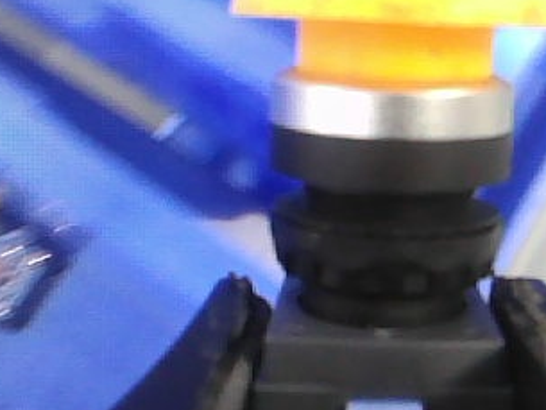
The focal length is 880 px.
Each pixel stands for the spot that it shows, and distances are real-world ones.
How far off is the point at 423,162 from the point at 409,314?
1.8 centimetres

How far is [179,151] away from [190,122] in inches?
1.89

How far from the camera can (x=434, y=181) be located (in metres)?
0.10

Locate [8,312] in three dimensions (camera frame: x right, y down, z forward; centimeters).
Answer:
(-10.1, 4.1, 36.0)

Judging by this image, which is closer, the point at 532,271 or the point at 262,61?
the point at 262,61

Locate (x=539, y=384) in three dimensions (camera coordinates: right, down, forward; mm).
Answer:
(29, 20, 96)

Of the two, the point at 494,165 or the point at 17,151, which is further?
the point at 17,151

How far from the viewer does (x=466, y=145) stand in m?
0.10

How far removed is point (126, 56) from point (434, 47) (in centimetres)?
19.8

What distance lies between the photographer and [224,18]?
0.25 metres

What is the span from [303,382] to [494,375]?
0.072 ft

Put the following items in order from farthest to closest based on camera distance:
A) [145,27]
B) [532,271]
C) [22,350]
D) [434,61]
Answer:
[532,271] → [22,350] → [145,27] → [434,61]

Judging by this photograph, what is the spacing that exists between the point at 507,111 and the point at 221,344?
4.4cm

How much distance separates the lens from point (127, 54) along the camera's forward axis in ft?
0.93

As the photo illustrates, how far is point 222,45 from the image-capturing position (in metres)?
0.25

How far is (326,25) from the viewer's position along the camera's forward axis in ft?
0.35

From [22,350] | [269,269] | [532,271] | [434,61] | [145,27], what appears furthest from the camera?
[532,271]

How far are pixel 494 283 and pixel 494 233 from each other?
0.01 m

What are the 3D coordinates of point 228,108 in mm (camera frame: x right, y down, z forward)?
(-14, -31, 288)

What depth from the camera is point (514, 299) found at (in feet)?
0.35

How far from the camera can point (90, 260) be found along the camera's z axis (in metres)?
0.37

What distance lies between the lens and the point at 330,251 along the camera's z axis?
104 mm

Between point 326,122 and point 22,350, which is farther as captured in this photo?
point 22,350
